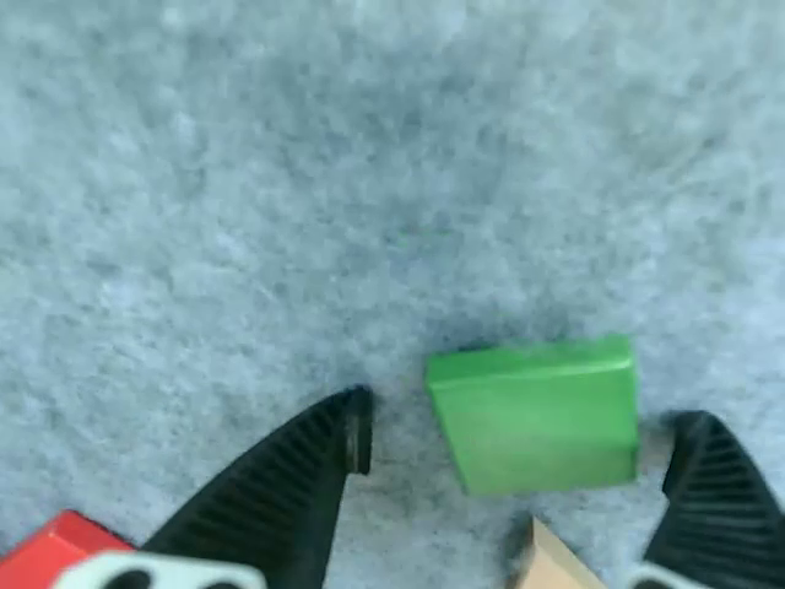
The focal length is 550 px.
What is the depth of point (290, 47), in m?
0.078
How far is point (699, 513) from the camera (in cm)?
8.4
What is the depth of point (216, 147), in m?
0.087
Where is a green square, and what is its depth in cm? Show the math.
Location: (537, 417)
Edge pixels: (443, 428), (634, 408)
Size in pixels = √((634 - 443)² + (428 - 408)²) = 192 px
Physical size ≈ 3.4 cm
Depth = focal length × physical size / size in pixels = 550 × 3.4 / 192 = 9.7 cm
